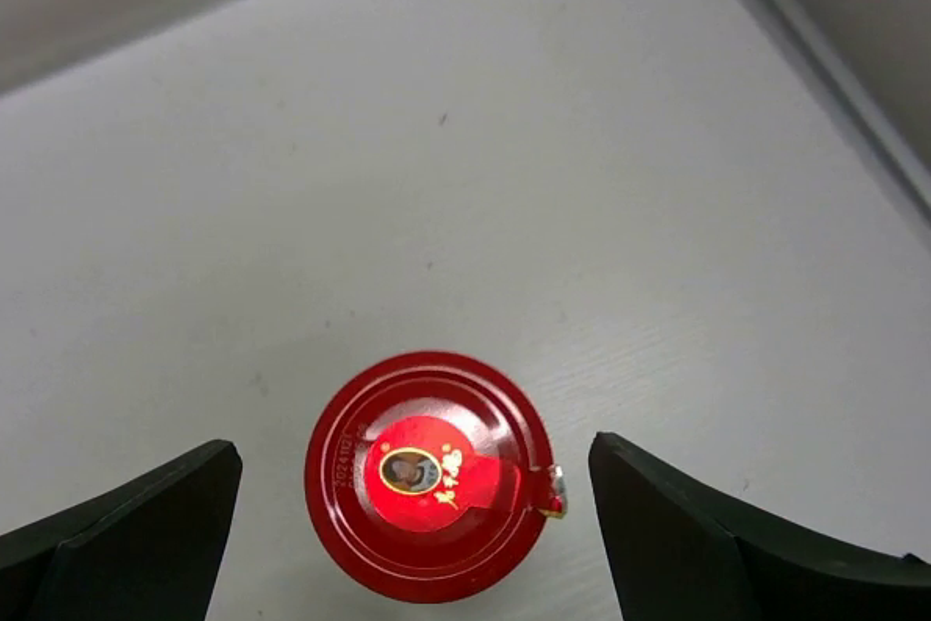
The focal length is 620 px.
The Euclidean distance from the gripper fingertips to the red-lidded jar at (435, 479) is 1.5 centimetres.
